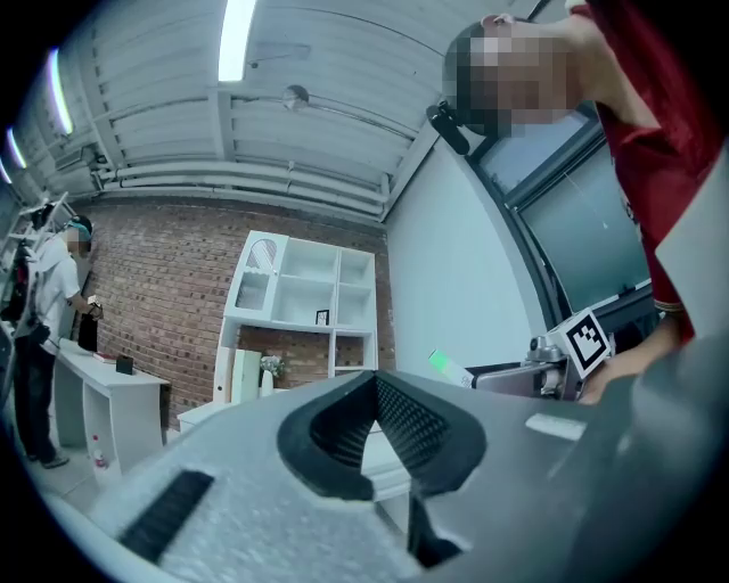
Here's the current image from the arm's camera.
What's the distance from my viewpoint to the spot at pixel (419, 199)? Maybe 1.37 m.
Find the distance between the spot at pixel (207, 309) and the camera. 1.04 m or so.
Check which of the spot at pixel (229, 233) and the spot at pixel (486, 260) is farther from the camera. The spot at pixel (229, 233).
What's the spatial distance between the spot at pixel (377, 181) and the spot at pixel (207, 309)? ~2.02 m
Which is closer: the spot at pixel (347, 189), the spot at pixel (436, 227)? The spot at pixel (436, 227) is closer to the camera.
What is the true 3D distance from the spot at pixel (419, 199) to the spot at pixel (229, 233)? Roughly 1.75 m in a straight line.
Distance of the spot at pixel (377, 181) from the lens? 1.72 m, roughly.
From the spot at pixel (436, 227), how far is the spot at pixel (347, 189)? Best guess: 0.85 m.
